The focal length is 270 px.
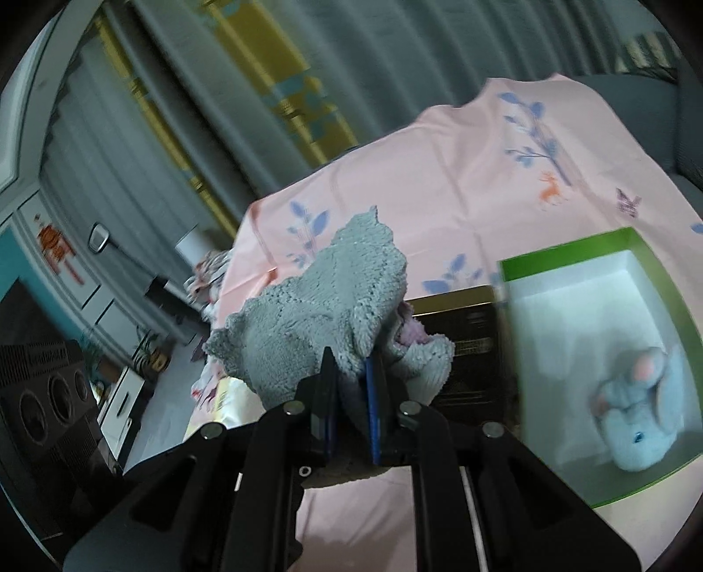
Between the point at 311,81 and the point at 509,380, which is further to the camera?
the point at 311,81

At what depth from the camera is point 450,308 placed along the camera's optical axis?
24.9 centimetres

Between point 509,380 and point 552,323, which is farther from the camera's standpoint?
point 552,323

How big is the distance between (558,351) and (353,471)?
0.258m

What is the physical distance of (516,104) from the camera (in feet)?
1.212

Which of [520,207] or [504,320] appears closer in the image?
[504,320]

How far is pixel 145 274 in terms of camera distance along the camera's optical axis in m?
1.559

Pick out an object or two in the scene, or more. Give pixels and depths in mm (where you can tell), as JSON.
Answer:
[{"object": "pale-blue plush toy", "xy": [637, 427]}, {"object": "green-rimmed white box", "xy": [566, 255], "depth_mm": 243}]

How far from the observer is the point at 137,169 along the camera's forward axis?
1025mm

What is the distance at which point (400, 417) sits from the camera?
2.96 inches

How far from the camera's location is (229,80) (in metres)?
0.762

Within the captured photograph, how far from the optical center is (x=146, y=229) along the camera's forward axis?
4.251 feet

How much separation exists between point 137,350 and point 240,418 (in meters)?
2.353

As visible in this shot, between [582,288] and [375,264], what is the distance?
0.306m

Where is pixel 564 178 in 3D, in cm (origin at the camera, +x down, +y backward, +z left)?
(-19.6, -34.5, -37.8)

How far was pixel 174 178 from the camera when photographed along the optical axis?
3.549ft

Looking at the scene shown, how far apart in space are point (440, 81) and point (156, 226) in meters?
1.620

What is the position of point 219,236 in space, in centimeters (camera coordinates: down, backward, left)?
(-26.9, -127.7, 70.3)
